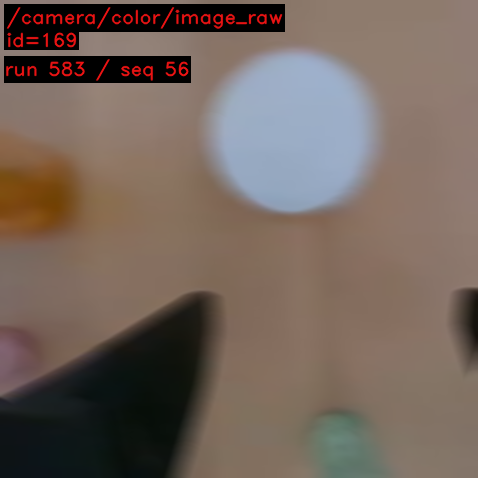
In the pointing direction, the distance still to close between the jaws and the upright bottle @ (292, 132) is 22 mm.
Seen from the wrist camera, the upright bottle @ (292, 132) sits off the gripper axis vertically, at 42 mm up.
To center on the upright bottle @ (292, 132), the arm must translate left.
